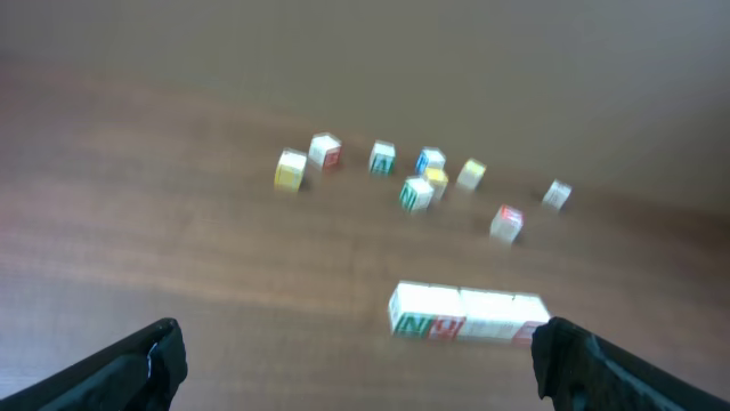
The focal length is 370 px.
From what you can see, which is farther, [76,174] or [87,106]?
[87,106]

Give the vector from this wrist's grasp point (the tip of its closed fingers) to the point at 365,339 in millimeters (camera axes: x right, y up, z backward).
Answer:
(0, -76, -211)

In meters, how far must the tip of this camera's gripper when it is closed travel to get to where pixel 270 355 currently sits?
0.20

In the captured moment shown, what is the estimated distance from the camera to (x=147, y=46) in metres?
0.53

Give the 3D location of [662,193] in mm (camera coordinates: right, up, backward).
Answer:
(619, 27, -767)

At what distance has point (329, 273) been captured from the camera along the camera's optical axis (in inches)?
13.88

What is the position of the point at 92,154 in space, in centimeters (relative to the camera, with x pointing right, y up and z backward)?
(-29.2, 5.5, -39.2)

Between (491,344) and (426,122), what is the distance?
39.9 centimetres

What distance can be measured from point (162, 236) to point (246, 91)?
324mm

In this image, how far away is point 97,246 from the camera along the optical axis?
11.91 inches

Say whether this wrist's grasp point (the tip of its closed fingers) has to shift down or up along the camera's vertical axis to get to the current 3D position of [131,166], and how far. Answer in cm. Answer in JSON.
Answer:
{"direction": "up", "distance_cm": 7.7}

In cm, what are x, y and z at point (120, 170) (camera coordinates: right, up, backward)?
(-25.7, 3.8, -38.4)

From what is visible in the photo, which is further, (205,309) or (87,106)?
(87,106)

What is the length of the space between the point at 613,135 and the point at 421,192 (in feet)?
1.48

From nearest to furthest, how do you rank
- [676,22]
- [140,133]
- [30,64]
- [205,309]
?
[205,309] < [140,133] < [30,64] < [676,22]

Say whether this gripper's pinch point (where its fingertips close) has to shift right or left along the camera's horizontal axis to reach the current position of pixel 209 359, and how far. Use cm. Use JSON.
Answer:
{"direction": "left", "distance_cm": 10.8}

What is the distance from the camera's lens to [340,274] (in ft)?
1.17

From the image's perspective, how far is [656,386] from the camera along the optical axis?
61 mm

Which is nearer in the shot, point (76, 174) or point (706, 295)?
point (76, 174)

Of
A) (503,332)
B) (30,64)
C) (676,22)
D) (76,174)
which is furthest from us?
(676,22)

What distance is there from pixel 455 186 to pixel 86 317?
47.1 centimetres

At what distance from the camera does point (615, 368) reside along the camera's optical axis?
0.07 m

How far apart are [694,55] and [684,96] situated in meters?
0.07

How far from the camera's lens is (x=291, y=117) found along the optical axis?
0.60 m

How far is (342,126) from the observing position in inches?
24.61

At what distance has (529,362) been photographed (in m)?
0.34

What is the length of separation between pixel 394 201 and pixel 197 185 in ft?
0.77
